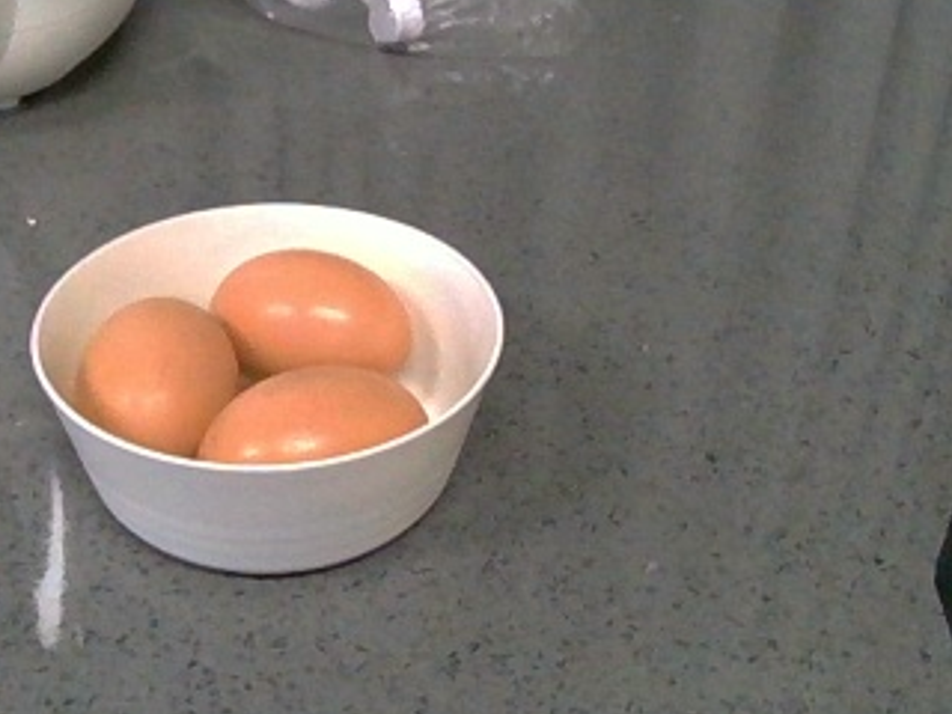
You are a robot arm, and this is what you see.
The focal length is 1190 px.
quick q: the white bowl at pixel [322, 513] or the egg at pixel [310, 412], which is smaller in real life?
The egg
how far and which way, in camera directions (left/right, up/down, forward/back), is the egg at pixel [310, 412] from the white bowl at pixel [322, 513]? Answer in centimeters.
0.3 centimetres to the left / 2.2 centimetres up / 0.6 centimetres forward
